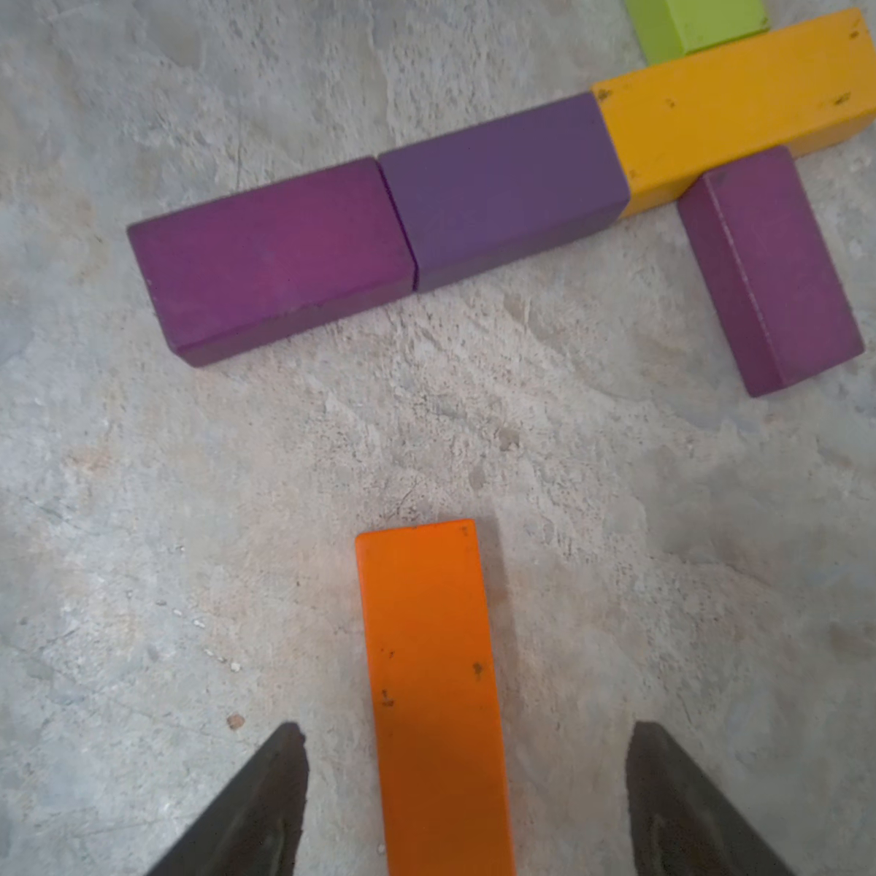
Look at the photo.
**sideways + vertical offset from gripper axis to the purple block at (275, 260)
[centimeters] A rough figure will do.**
To center the purple block at (275, 260) on the tool axis, the gripper moves 5 centimetres to the left and 8 centimetres up.

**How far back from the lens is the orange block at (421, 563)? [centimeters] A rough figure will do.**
The orange block at (421, 563) lies at roughly 12 centimetres from the camera.

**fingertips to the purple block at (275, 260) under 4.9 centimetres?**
No

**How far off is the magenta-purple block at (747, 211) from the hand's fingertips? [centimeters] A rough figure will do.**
Right now, the magenta-purple block at (747, 211) is 15 centimetres from the gripper tips.

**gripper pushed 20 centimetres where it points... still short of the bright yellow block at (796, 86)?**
No

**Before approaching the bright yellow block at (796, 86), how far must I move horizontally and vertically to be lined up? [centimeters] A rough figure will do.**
To center the bright yellow block at (796, 86) on the tool axis, the gripper moves 10 centimetres to the right and 12 centimetres up.

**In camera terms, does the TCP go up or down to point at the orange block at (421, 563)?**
In the camera picture, the jaws need to travel toward the orange block at (421, 563) by going up.

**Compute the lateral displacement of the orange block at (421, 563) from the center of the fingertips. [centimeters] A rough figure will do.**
Seen from the wrist camera, the orange block at (421, 563) is offset from the fingertips by 1 centimetre to the left.

